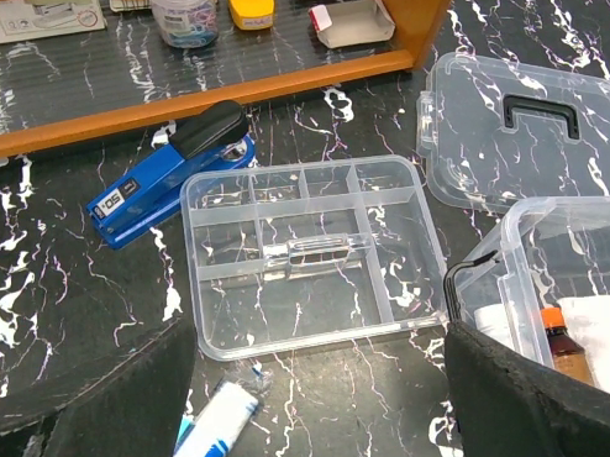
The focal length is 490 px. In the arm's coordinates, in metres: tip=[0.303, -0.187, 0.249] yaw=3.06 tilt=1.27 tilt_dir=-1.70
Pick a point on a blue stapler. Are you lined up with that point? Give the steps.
Blue stapler: at (213, 141)
Going straight down, the gripper lands at: (271, 415)
Error right in the picture ≈ -0.058 m
Error up in the picture ≈ 0.200 m
Picture right, in the arm's axes = (cos(yaw), sin(yaw)) = (cos(3.06), sin(3.06)) = (-0.997, 0.082)
Picture up, in the arm's axes = (-sin(yaw), cos(yaw)) = (-0.082, -0.997)
Move = error right * picture right + error up * picture up = -0.058 * (-0.997, 0.082) + 0.200 * (-0.082, -0.997) = (0.041, -0.204) m
Goal = tip + move = (0.303, -0.187) + (0.041, -0.204) = (0.344, -0.391) m
Distance to move = sqrt(0.041^2 + (-0.204)^2) = 0.208 m
Lined up (within 0.02 m)? 0.208 >= 0.02, so no
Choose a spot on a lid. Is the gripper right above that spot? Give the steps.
Lid: at (509, 131)
Going straight down, the gripper lands at: (271, 415)
Error right in the picture ≈ 0.217 m
Error up in the picture ≈ 0.269 m
Picture right, in the arm's axes = (cos(yaw), sin(yaw)) = (cos(3.06), sin(3.06)) = (-0.997, 0.082)
Picture up, in the arm's axes = (-sin(yaw), cos(yaw)) = (-0.082, -0.997)
Move = error right * picture right + error up * picture up = 0.217 * (-0.997, 0.082) + 0.269 * (-0.082, -0.997) = (-0.238, -0.250) m
Goal = tip + move = (0.303, -0.187) + (-0.238, -0.250) = (0.065, -0.437) m
Distance to move = sqrt((-0.238)^2 + (-0.250)^2) = 0.345 m
Lined up (within 0.02 m)? 0.345 >= 0.02, so no
